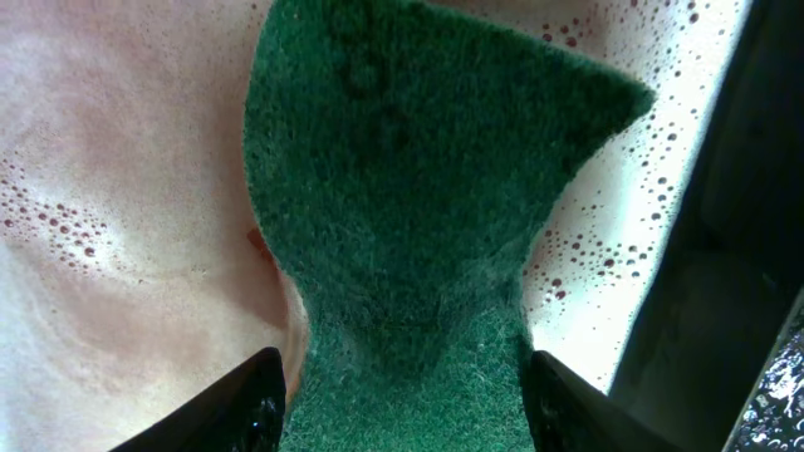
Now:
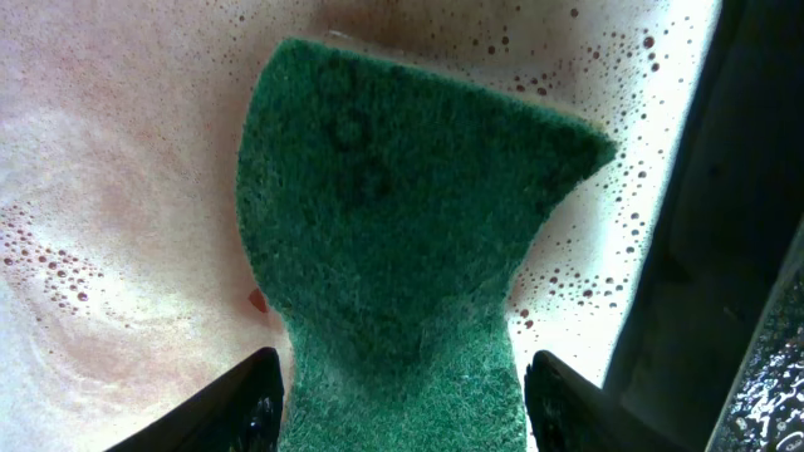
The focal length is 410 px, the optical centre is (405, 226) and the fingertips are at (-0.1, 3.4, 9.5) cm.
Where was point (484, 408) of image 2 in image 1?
[500, 378]
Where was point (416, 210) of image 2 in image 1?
[436, 164]
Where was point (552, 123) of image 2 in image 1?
[585, 70]
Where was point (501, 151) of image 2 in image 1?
[529, 100]
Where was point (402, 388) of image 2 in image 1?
[419, 357]
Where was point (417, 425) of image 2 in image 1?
[434, 395]
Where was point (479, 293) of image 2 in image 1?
[499, 256]
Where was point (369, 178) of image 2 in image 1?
[386, 128]
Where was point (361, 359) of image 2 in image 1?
[375, 326]
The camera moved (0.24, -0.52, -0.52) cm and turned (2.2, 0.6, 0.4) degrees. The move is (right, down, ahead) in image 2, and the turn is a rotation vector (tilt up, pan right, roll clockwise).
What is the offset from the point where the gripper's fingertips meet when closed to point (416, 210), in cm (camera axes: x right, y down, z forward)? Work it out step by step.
In image 1: (436, 164)
Lens distortion: small
Without the rotation = (436, 164) rotated by (-2.2, -0.6, -0.4) degrees = (431, 180)
Disparity in y = 180 - 210 = -30 px
Pixels from centre = 180 - 226 = -46 px
Depth = (focal length * move down - pixels from centre * move ahead) / disparity = (410 * (-0.52) - (-46) * (-0.52)) / (-30) = (-213.2 - 23.92) / (-30) = -237.12 / (-30) = 7.9 cm
Right of the camera = (x - centre x) * depth / focal length = (416 - 405) * 7.9 / 410 = 0.2 cm
Down from the camera = (y - centre y) * depth / focal length = (210 - 226) * 7.9 / 410 = -0.3 cm
From the fingertips = (right, down, depth) - fingertips = (0.2, -0.3, 7.9) - (-0.1, 3.4, 9.5) = (0.3, -3.7, -1.6) cm
Between the fingers? no
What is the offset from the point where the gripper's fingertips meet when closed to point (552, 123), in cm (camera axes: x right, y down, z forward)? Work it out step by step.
In image 1: (585, 70)
Lens distortion: small
Without the rotation = (585, 70) rotated by (-2.2, -0.6, -0.4) degrees = (576, 87)
Disparity in y = 87 - 123 = -36 px
Pixels from centre = 87 - 226 = -139 px
Depth = (focal length * move down - pixels from centre * move ahead) / disparity = (410 * (-0.52) - (-139) * (-0.52)) / (-36) = (-213.2 - 72.28) / (-36) = -285.48 / (-36) = 7.9 cm
Right of the camera = (x - centre x) * depth / focal length = (552 - 405) * 7.9 / 410 = 2.8 cm
Down from the camera = (y - centre y) * depth / focal length = (123 - 226) * 7.9 / 410 = -2.0 cm
From the fingertips = (right, down, depth) - fingertips = (2.8, -2.0, 7.9) - (-0.1, 3.4, 9.5) = (2.9, -5.4, -1.6) cm
Between the fingers? no
